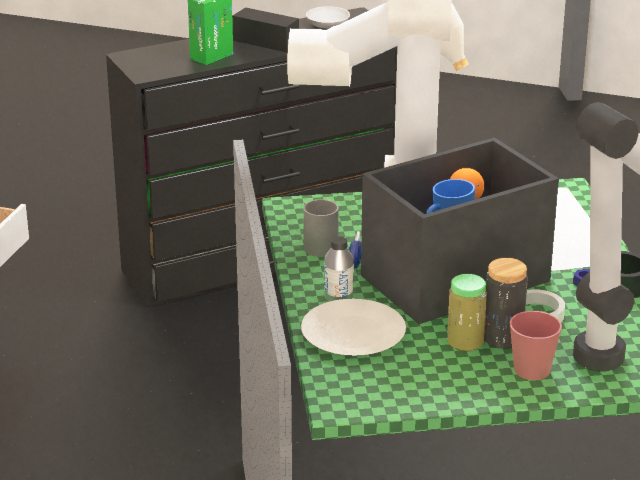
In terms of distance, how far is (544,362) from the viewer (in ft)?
8.894

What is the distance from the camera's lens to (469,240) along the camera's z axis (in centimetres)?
285.7

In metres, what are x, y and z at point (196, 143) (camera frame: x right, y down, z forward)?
(-0.316, -0.247, 4.057)

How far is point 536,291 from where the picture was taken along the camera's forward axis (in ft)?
9.646

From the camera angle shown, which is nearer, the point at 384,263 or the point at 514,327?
the point at 514,327

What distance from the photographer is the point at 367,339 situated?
9.301 ft

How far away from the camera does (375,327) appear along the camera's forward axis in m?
2.869

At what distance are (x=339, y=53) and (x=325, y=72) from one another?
0.151 ft

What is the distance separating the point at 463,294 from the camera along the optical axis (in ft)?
9.020

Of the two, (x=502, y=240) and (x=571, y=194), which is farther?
(x=571, y=194)

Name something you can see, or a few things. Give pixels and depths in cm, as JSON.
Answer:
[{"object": "bottle", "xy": [338, 271], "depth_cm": 291.3}, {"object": "plate", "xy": [353, 327], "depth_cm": 286.9}]

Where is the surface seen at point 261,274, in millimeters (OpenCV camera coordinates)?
(-103, 61, 2783)

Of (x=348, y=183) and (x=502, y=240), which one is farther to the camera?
(x=348, y=183)

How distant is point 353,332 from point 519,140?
7.829 feet

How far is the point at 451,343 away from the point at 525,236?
267 mm

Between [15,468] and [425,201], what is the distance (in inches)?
48.66

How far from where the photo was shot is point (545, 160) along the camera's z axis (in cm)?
499.2

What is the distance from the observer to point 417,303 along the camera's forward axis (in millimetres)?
2868
